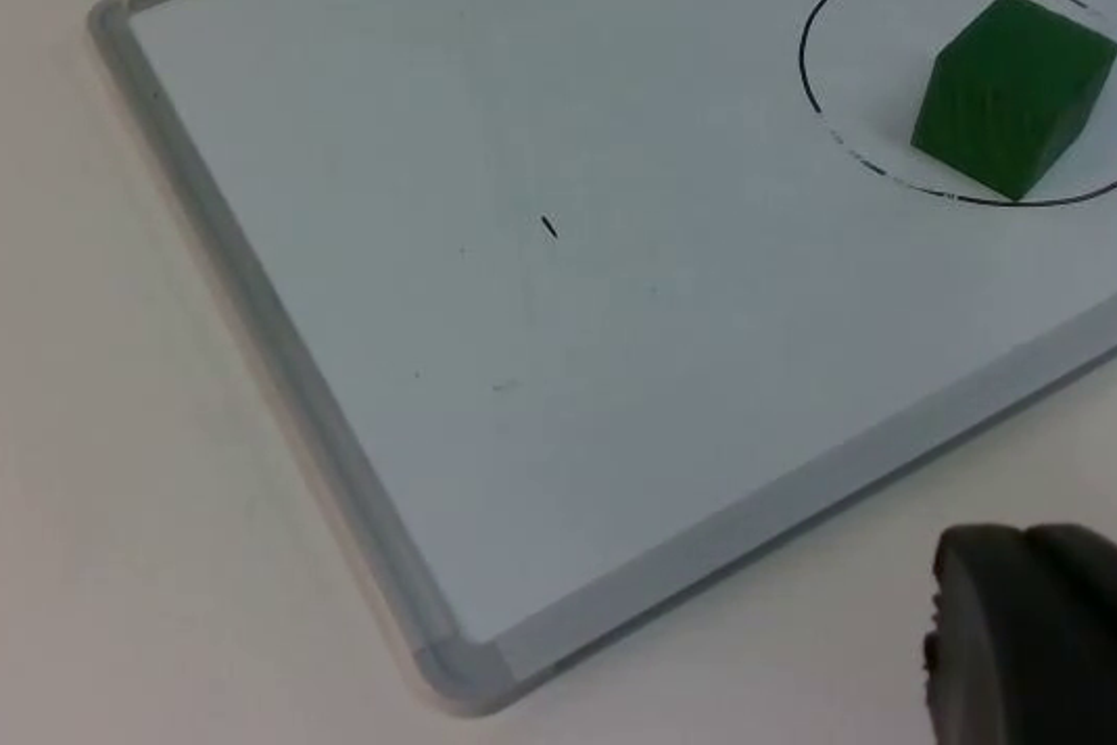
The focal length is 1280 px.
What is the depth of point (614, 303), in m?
0.48
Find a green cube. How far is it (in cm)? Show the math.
Location: (1009, 94)
Opposite edges: (969, 175), (1051, 11)
Size in pixels = √((1051 − 969)² + (175 − 11)²) = 183 px
Real size ≈ 6.8 cm
Distance = focal length × real size ÷ size in pixels = 1280 × 6.8 ÷ 183 = 47.6 cm
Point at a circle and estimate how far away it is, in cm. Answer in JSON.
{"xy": [804, 61], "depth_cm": 55.6}
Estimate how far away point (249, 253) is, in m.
0.51
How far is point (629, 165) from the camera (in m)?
0.52
